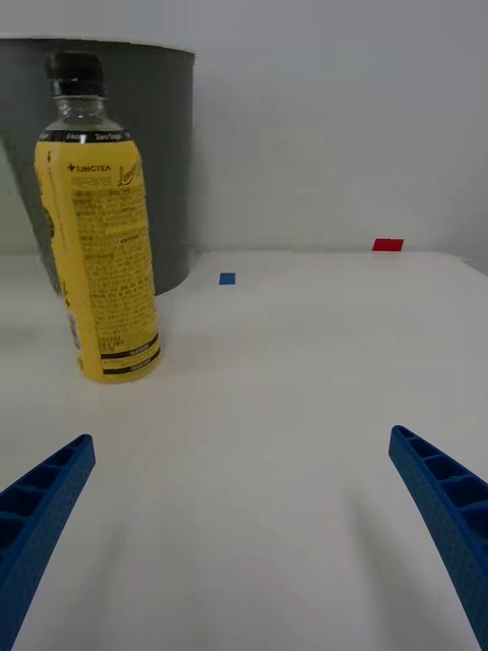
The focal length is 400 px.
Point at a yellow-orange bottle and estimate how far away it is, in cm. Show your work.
Pixel: (90, 179)
Edges: (72, 52), (119, 381)
Size in the image = sqrt((119 - 72)^2 + (381 - 52)^2) = 332 px
Actual size ≈ 20.3 cm
Depth = focal length * actual size / size in the image = 400 * 20.3 / 332 = 24.5 cm
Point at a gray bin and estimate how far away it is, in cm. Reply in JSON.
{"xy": [155, 96], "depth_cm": 34.0}
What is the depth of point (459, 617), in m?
0.160
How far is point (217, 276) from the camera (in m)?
0.492
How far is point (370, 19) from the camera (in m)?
0.449
